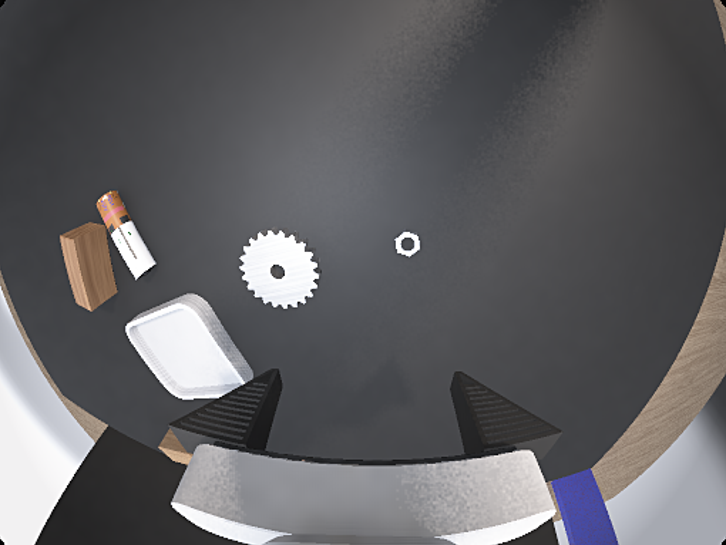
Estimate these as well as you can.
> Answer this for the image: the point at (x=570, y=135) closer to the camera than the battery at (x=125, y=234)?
yep
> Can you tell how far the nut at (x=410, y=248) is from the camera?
0.157 m or so.
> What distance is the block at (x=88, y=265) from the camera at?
Around 0.155 m.
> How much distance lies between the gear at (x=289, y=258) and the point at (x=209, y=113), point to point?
roughly 0.105 m
